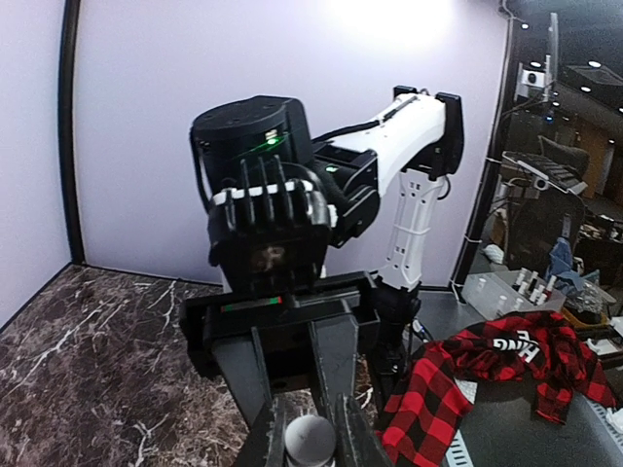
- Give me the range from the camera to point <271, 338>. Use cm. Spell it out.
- Fifteen centimetres.
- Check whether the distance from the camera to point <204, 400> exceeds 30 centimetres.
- Yes.
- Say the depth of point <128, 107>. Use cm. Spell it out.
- Sixty-four centimetres.
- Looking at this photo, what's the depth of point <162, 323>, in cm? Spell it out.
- Fifty-nine centimetres.
